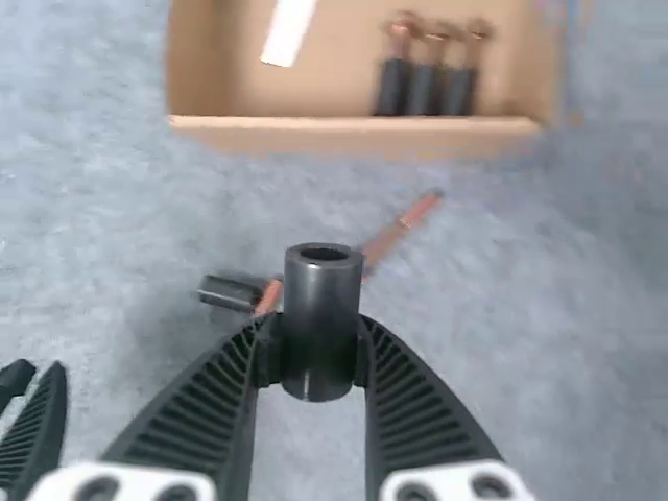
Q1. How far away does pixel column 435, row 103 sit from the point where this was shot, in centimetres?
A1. It's about 28.6 centimetres away.

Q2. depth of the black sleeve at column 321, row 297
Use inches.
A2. Depth: 4.5 inches.

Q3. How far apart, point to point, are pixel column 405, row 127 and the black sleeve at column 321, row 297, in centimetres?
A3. About 14.1 centimetres apart.

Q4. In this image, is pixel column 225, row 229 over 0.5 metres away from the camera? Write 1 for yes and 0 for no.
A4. 0

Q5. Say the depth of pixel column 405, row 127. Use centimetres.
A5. Around 23.0 centimetres.

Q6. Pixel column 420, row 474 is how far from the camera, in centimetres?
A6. It's roughly 7.6 centimetres from the lens.

